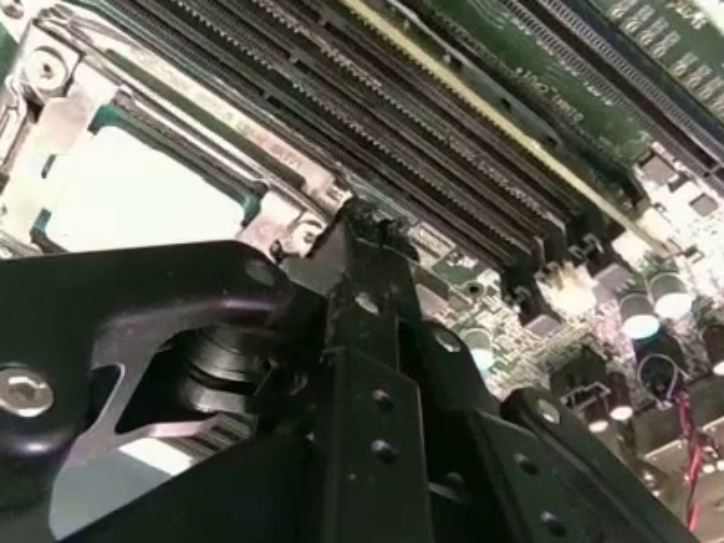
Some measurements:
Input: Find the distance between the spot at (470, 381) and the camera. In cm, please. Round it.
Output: approximately 11 centimeters
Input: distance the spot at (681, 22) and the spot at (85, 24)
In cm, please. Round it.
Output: approximately 12 centimeters
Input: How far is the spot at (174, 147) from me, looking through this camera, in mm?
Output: approximately 162 millimeters
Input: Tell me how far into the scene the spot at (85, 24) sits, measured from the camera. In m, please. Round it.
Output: approximately 0.15 meters
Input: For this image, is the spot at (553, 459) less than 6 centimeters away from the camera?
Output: no
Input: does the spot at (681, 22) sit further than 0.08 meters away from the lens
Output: yes
